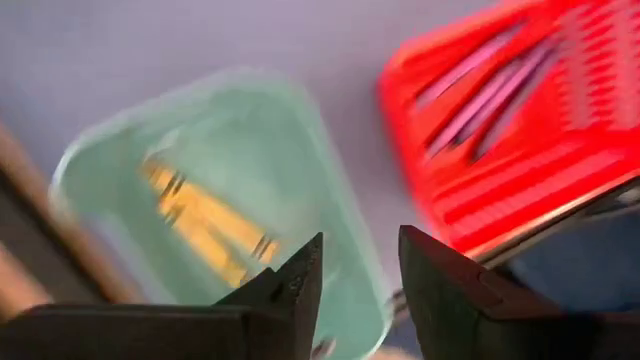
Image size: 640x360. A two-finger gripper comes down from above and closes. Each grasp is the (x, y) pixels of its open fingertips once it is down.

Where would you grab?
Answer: [[36, 208], [152, 195]]

